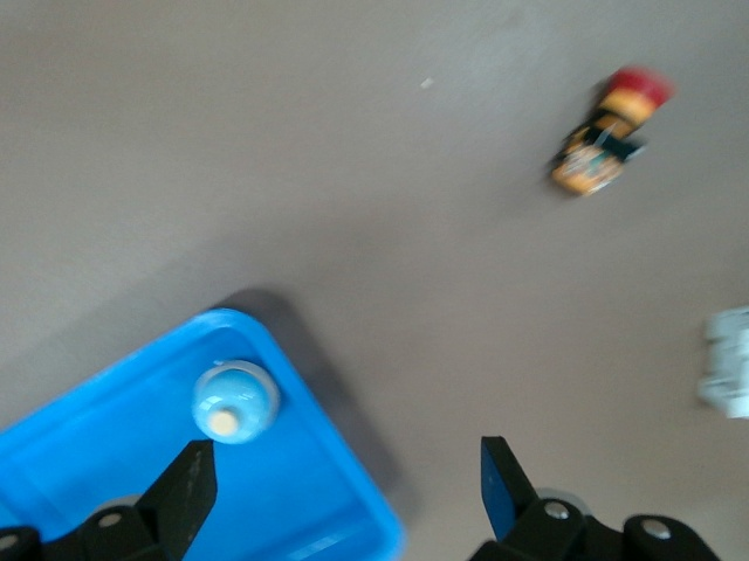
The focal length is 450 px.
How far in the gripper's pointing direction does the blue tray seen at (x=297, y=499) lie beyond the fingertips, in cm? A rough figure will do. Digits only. 22
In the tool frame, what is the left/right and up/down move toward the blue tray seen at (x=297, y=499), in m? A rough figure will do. left 0.06; down 0.16
